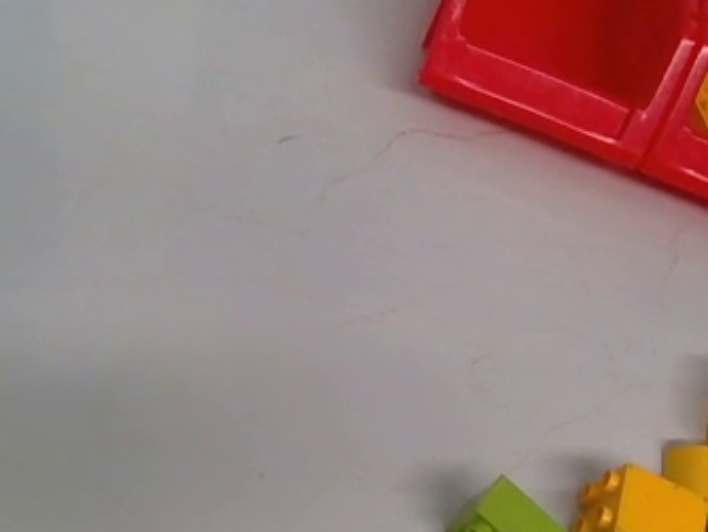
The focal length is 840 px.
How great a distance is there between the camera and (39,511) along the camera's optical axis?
0.284m

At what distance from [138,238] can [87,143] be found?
52 mm

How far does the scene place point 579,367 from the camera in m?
0.378

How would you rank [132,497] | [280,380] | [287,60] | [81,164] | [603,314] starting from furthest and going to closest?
[287,60] → [603,314] → [81,164] → [280,380] → [132,497]

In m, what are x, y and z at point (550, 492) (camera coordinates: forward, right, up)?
(0.339, 0.082, -0.095)

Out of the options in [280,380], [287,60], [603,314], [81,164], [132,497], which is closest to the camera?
[132,497]

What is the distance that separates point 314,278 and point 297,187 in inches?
1.92

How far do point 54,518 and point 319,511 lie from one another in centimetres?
9.3

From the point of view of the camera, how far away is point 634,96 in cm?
42.5

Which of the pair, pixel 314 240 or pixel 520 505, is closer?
pixel 520 505

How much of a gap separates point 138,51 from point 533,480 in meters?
0.267

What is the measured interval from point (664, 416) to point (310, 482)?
0.173 meters

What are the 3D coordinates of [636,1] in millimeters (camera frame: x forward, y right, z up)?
(479, 160, 149)

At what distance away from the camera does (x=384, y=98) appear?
0.438 metres

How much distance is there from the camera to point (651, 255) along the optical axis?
0.430 m

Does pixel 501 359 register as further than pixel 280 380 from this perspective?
Yes

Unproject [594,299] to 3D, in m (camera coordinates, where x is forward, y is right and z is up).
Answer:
(0.403, 0.118, -0.017)

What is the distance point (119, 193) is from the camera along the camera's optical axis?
0.363 metres

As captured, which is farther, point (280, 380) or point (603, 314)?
point (603, 314)

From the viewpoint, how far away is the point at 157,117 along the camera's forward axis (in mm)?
391

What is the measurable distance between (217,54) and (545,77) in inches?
6.28

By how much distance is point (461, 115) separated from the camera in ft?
1.464

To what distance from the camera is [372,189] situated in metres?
0.402
